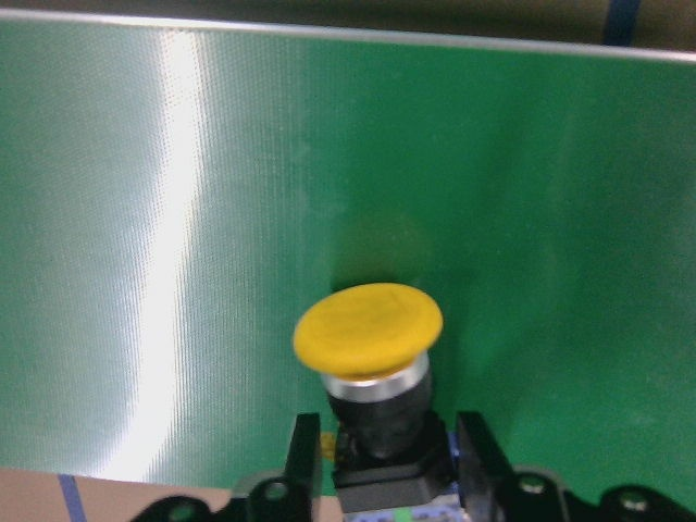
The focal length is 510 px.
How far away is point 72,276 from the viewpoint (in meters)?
0.151

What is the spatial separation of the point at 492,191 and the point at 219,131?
73mm

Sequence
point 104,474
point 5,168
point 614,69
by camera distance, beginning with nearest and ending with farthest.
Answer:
point 614,69, point 5,168, point 104,474

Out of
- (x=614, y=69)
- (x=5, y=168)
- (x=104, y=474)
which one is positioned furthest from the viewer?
(x=104, y=474)

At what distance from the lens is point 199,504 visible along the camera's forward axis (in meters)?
0.106

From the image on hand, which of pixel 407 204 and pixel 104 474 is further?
pixel 104 474

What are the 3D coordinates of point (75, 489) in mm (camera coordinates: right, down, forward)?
(-160, 134, 294)

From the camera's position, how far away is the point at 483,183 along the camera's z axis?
0.131m

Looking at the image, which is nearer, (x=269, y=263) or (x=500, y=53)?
(x=500, y=53)

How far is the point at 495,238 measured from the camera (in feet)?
0.451

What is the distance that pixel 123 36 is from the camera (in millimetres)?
123

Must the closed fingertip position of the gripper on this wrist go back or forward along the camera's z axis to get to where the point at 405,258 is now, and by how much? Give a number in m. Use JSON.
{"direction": "back", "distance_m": 0.019}

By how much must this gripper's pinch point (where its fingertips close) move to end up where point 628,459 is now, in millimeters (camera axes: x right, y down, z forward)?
(78, 7, 3)

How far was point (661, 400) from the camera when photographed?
0.504ft

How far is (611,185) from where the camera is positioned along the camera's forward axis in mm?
129

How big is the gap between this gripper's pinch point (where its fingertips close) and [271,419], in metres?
0.039

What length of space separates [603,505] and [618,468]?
0.075 metres

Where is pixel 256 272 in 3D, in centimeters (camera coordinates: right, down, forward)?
(-2.7, 0.3, 14.7)

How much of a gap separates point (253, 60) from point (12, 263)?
3.78 inches

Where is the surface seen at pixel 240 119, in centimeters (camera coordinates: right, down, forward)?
(-2.8, -3.6, 13.0)

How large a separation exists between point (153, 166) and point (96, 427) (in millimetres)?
97

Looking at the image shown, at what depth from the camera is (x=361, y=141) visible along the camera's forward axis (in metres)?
0.129

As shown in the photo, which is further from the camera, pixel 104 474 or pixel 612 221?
pixel 104 474

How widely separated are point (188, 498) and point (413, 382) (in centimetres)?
5.8

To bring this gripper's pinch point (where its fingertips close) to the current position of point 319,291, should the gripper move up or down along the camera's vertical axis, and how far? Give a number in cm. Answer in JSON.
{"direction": "up", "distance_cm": 4.9}

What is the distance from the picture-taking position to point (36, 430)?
175 millimetres

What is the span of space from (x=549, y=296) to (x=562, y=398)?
3.6cm
